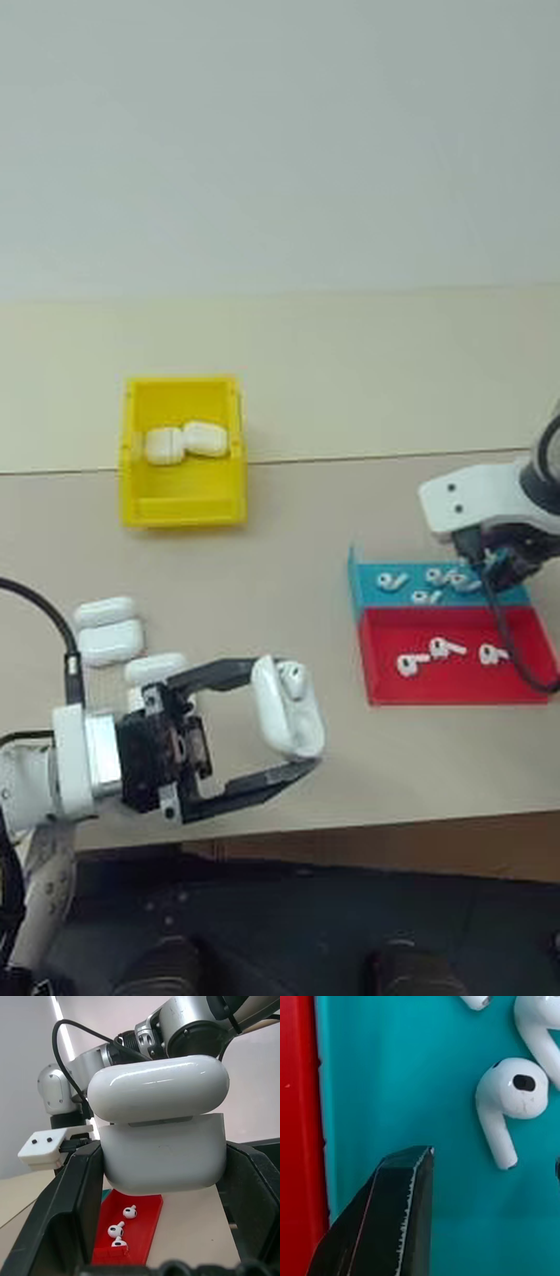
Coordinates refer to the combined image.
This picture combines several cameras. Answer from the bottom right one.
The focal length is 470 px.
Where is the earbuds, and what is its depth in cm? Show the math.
Pixel: (507, 1096)
Edge pixels: (488, 1141), (530, 1061)
Size in pixels = √((530 - 488)² + (1141 - 1061)²) = 90 px
Actual size ≈ 2.2 cm
Distance from the camera = focal length · actual size / size in pixels = 470 · 2.2 / 90 = 11.5 cm
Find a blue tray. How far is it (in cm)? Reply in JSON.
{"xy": [376, 1032], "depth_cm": 10.6}
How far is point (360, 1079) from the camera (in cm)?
10.9
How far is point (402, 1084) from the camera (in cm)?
11.1
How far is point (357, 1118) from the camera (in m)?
0.113
